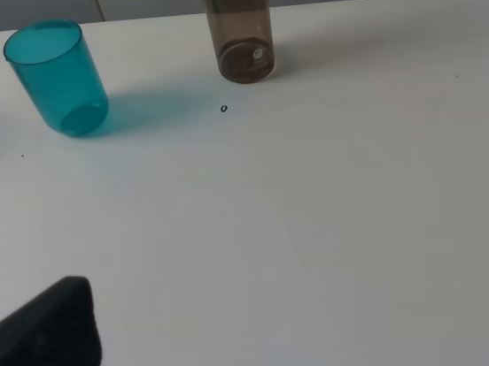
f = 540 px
Q: In the real world, how long is the teal cup at [59, 76]? A rough figure will do.
A: It's 0.09 metres long.
Q: Need depth of the teal cup at [59, 76] from the camera. A rough figure will do.
A: It's roughly 0.40 metres from the lens.
